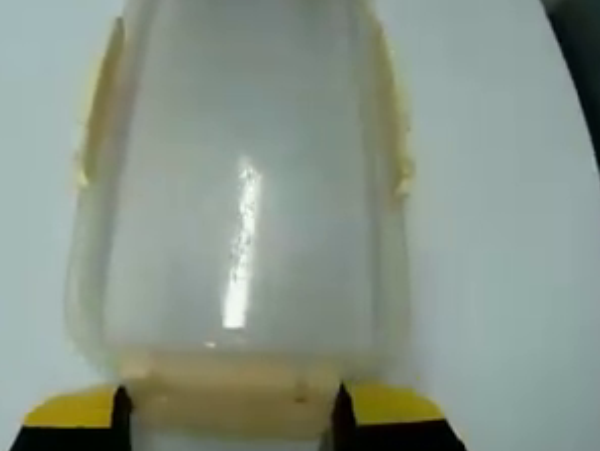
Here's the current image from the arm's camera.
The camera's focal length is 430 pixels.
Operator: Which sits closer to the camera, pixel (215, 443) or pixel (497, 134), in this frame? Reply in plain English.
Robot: The closer one is pixel (215, 443).
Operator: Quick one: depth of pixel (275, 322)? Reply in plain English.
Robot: Pixel (275, 322) sits about 13.7 cm away.
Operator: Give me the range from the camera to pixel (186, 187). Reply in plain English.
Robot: Estimated at 14.7 cm.
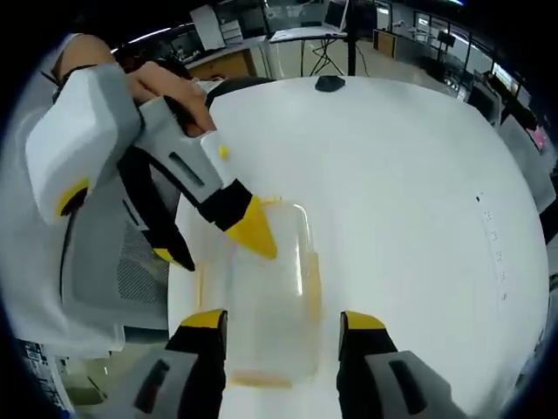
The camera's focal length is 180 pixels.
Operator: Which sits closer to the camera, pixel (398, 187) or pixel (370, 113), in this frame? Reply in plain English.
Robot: The closer one is pixel (398, 187).
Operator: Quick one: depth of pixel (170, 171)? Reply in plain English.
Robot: Pixel (170, 171) sits about 8.0 cm away.
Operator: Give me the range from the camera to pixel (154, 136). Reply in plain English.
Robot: Estimated at 6.9 cm.
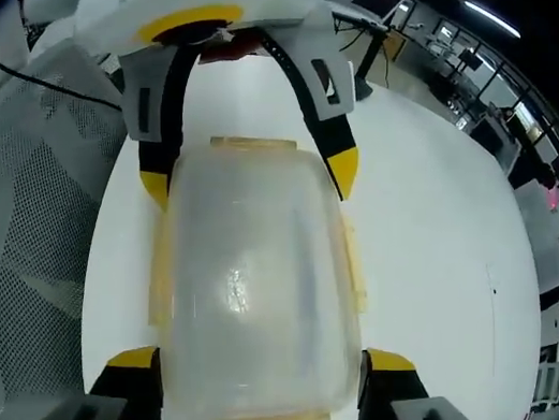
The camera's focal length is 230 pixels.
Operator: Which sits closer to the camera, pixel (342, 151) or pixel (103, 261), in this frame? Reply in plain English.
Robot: The closer one is pixel (342, 151).
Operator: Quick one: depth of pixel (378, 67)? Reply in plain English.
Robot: Pixel (378, 67) sits about 230.9 cm away.
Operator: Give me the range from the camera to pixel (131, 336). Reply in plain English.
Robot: Estimated at 13.2 cm.
